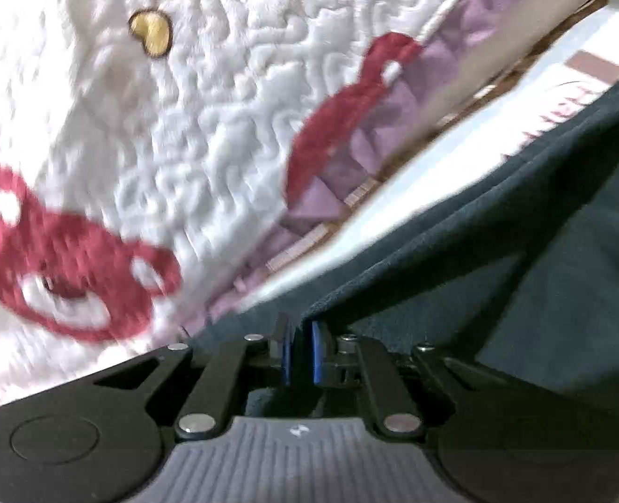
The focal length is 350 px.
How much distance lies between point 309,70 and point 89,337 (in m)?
0.385

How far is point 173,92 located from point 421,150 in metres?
0.232

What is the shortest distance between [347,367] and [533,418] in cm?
5.5

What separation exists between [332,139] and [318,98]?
0.041 meters

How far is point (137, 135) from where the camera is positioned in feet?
0.820

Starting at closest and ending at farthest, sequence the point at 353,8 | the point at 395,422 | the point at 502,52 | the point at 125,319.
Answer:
the point at 395,422, the point at 353,8, the point at 502,52, the point at 125,319

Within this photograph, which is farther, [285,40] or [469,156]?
[469,156]

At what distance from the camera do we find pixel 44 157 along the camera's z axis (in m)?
0.226

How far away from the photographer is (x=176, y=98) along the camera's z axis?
242 mm

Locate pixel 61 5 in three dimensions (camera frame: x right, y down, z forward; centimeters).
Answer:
(-18.1, -18.1, 16.3)

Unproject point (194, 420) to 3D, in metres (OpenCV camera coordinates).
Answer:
(-0.023, 0.034, 0.063)

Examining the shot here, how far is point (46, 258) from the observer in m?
0.284

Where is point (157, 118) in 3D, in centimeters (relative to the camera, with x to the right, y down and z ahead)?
(-11.9, -10.5, 24.7)

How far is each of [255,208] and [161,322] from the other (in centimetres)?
17.9

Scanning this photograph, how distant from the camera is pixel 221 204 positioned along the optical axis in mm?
310

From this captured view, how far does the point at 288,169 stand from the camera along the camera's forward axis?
30.8 centimetres

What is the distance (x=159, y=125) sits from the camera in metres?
0.250

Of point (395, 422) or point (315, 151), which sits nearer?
point (395, 422)

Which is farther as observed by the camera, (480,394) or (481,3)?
(481,3)

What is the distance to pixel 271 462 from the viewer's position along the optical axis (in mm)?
54

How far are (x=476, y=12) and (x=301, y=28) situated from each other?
169mm

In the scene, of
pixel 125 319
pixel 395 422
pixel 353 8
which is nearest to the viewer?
pixel 395 422

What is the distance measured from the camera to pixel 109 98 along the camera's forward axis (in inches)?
8.78
